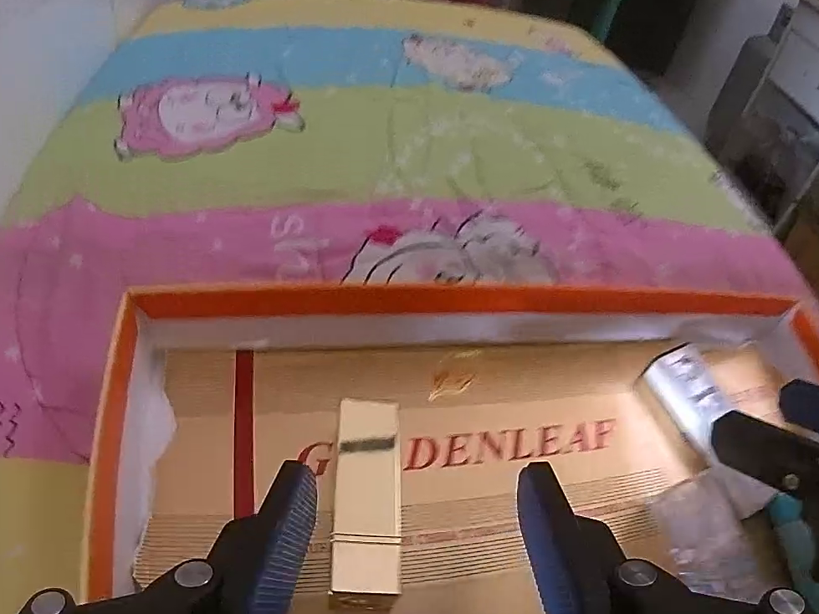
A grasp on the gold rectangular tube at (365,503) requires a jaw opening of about 0.018 m.
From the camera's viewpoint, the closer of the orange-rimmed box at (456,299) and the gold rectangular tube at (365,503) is the gold rectangular tube.
